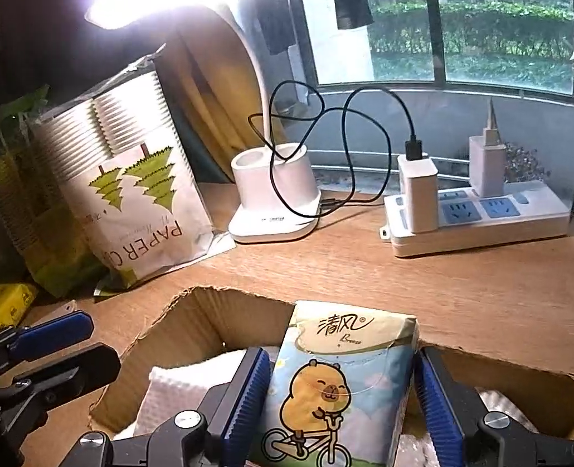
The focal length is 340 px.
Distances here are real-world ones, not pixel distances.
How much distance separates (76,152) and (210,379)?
0.847ft

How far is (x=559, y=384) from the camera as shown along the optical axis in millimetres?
111

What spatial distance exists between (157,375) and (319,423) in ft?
0.333

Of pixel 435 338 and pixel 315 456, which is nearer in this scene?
pixel 315 456

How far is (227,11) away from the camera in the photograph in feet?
0.903

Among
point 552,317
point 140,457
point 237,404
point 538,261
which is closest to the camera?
point 140,457

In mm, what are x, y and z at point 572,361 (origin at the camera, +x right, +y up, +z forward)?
(199, -88, 167)

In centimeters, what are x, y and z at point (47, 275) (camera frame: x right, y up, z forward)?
(-32.2, -4.6, 37.3)

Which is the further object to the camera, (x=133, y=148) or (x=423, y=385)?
(x=133, y=148)

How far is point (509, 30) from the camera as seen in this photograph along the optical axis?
326 millimetres

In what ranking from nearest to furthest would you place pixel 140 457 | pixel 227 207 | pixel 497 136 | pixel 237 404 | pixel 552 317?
pixel 140 457
pixel 237 404
pixel 552 317
pixel 497 136
pixel 227 207

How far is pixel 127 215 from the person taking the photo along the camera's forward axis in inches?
12.83

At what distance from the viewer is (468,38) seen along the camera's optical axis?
366 mm

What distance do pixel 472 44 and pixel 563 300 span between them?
35.7cm

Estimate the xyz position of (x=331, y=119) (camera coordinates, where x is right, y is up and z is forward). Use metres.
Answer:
(0.055, 0.150, 0.433)

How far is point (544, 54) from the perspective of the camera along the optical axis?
0.315 metres

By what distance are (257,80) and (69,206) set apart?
25.3 cm

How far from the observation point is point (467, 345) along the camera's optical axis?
0.213 meters

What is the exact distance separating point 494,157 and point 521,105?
188 millimetres

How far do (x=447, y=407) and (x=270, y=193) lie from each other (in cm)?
33.0

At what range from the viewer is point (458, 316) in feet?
0.774

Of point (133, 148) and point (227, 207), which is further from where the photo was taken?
point (227, 207)

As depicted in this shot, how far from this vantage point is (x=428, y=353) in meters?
0.102
